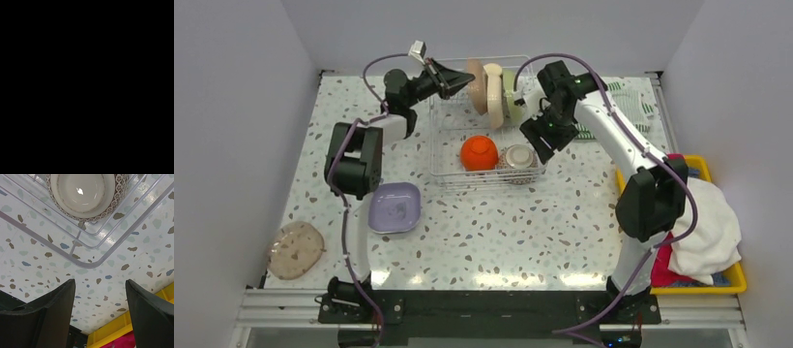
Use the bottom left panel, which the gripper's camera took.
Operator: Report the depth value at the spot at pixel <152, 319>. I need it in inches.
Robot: approximately 2.6 inches
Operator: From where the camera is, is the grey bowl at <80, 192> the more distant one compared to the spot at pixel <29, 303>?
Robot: yep
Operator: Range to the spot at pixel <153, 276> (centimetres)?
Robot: approximately 31.4 centimetres
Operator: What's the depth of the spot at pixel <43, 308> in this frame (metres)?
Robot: approximately 0.073 metres
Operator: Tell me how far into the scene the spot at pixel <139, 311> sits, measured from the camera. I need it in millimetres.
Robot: approximately 89 millimetres
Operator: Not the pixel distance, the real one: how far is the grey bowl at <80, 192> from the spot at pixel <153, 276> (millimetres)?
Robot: approximately 247 millimetres
